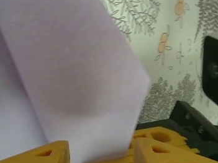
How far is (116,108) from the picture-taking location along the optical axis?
0.112 m

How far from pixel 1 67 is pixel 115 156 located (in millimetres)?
73

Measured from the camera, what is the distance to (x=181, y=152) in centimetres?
8.1

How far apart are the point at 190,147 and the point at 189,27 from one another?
12.2cm

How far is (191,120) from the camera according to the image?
0.171 metres

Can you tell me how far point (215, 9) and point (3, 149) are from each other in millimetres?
238

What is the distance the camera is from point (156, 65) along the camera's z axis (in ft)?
0.650

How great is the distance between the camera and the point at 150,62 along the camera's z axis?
19.1 cm

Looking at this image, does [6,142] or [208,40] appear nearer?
[6,142]

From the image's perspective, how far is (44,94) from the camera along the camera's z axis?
0.107m

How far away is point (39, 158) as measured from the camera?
3.01 inches

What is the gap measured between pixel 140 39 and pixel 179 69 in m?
0.073

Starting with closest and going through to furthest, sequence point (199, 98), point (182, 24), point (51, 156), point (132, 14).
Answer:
point (51, 156)
point (132, 14)
point (182, 24)
point (199, 98)

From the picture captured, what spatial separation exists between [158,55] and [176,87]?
53 millimetres

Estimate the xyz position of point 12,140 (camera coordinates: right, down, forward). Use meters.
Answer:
(-0.048, 0.029, 0.120)

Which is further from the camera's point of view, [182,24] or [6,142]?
[182,24]

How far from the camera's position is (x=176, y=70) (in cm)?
22.6

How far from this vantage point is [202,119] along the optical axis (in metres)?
0.169

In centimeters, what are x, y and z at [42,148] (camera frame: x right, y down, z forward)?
(-2.3, 2.3, 8.4)

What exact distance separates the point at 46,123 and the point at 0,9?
0.178ft

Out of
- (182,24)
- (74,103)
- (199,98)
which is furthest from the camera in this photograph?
(199,98)

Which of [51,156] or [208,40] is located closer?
[51,156]

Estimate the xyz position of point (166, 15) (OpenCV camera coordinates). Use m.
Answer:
(0.045, -0.052, 0.190)
